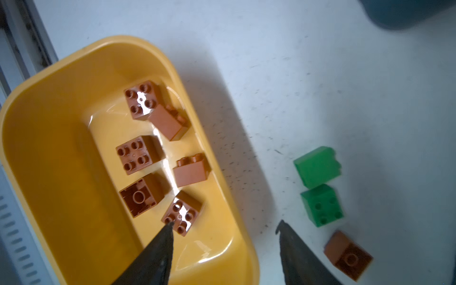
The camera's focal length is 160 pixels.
Which image direction, right or left, takes a centred tool away from the small green brick @ (320,201)? -> left
From the camera's view, which way would the small green brick @ (320,201) have to be slid to move it away from the gripper, right or left? -> right
Relative to the brown lego @ (347,256), is a rightward gripper move in the camera view a move toward or away from it? -> toward
